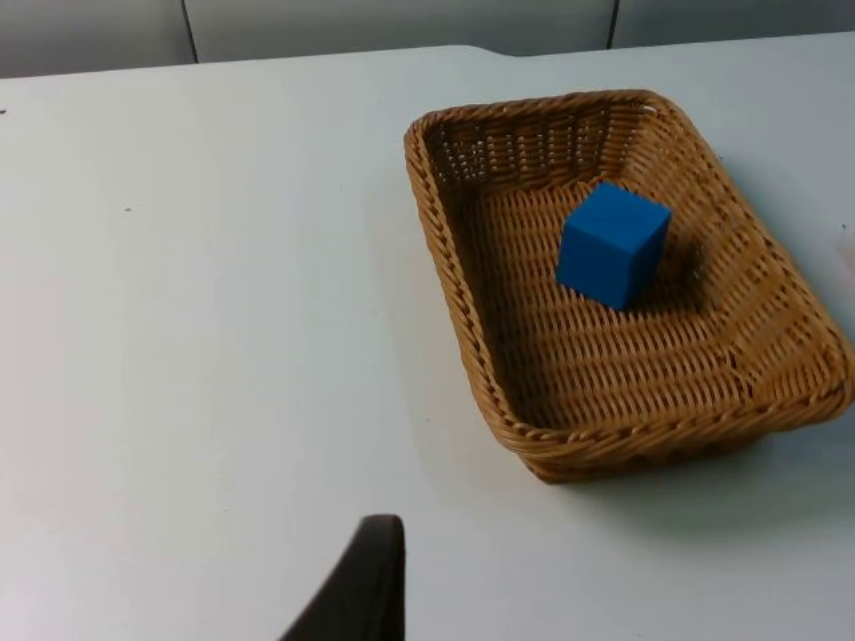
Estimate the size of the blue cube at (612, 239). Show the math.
Real size: about 6.9 cm
Edges: (589, 296), (632, 194)
Size in pixels = sqrt((632 - 589)^2 + (296 - 194)^2) = 111 px
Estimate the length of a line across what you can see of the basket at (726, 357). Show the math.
Real size: about 19.8 cm
Edges: (451, 320), (762, 226)
Size in pixels = sqrt((762 - 451)^2 + (320 - 226)^2) = 325 px
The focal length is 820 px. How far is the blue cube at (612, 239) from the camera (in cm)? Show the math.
Depth = focal length * real size / size in pixels = 820 * 6.9 / 111 = 51.0 cm
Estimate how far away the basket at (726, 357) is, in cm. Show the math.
Depth = focal length * real size / size in pixels = 820 * 19.8 / 325 = 50.0 cm
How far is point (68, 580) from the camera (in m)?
0.422
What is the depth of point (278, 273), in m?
0.568
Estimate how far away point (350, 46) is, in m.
0.804
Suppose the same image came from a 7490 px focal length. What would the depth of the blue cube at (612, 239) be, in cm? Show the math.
Depth = focal length * real size / size in pixels = 7490 * 6.9 / 111 = 465.6 cm
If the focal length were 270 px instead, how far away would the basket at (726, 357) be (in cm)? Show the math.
Depth = focal length * real size / size in pixels = 270 * 19.8 / 325 = 16.4 cm
